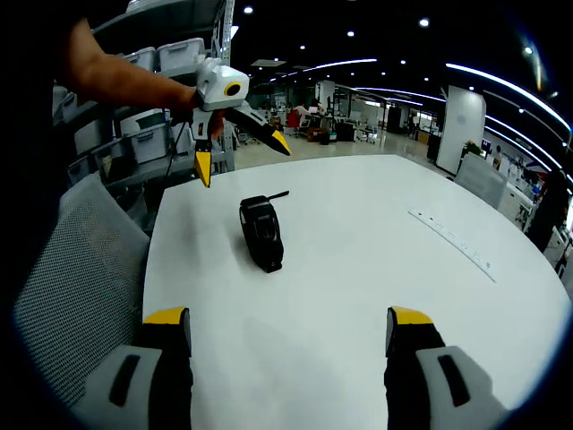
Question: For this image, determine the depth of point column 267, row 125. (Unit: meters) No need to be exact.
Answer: It's about 0.29 meters away.

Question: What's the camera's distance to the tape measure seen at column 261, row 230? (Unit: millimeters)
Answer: 247 millimeters or so.

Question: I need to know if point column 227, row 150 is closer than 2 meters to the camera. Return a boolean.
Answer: True

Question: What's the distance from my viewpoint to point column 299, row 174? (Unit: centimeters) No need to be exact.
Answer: Approximately 59 centimeters.

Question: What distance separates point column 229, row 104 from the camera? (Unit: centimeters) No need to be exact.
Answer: 25 centimeters.

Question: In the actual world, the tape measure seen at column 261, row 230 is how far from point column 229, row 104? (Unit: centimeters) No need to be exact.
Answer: I get 21 centimeters.

